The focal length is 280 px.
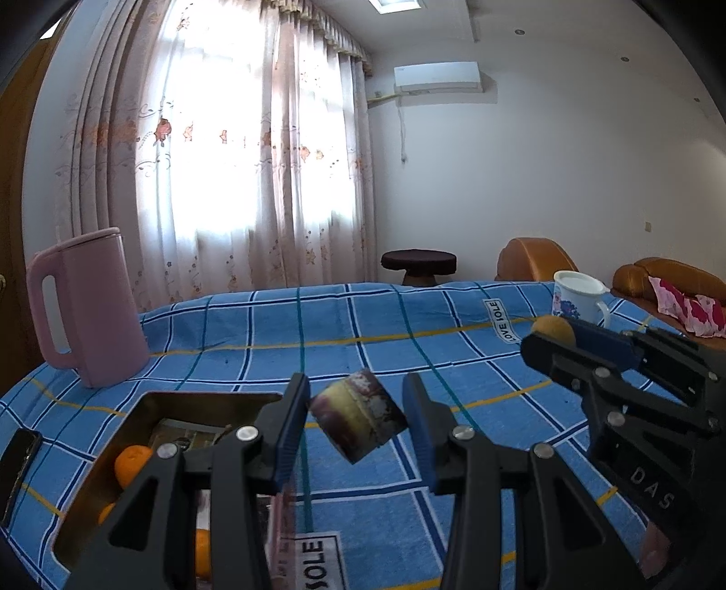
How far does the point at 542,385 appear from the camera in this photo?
0.256 m

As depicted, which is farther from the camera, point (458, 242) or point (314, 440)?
point (458, 242)

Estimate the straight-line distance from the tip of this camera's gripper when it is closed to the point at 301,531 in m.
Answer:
0.115

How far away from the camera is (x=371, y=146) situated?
2.334 meters

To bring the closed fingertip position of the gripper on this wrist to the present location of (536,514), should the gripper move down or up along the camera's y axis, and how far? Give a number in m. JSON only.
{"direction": "down", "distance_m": 0.016}

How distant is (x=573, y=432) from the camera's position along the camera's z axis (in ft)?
0.588

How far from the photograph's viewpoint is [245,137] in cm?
108.9

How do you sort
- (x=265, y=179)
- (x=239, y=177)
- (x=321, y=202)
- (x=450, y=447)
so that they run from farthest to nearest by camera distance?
(x=321, y=202)
(x=265, y=179)
(x=239, y=177)
(x=450, y=447)

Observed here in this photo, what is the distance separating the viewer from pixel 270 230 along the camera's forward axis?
1.331 meters

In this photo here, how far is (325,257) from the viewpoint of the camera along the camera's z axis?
1.881 metres

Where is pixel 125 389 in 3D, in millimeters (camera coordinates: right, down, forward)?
(-304, 105, 264)

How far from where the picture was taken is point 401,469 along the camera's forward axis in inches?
7.30

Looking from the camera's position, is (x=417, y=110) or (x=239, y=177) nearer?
(x=239, y=177)

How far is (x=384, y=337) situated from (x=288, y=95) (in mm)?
1616

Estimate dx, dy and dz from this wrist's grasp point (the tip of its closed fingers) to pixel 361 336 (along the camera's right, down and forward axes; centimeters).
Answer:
(0.9, 0.2, 25.8)

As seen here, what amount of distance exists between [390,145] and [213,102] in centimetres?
181.4

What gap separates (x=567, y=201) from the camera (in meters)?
1.769

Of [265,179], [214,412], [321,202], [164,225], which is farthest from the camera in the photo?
[321,202]

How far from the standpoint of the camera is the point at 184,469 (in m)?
0.061

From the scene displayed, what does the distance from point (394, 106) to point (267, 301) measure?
261.8cm

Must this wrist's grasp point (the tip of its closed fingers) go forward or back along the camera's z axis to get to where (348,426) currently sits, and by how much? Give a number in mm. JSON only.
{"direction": "back", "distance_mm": 37}

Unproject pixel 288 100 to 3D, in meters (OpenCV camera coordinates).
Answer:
(-0.390, -1.234, 1.250)

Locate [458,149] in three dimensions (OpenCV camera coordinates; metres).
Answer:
(0.927, -1.428, 2.048)

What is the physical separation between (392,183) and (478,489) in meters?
2.668

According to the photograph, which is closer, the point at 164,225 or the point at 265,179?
the point at 164,225

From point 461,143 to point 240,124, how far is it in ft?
6.207

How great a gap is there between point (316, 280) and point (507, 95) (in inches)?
93.77
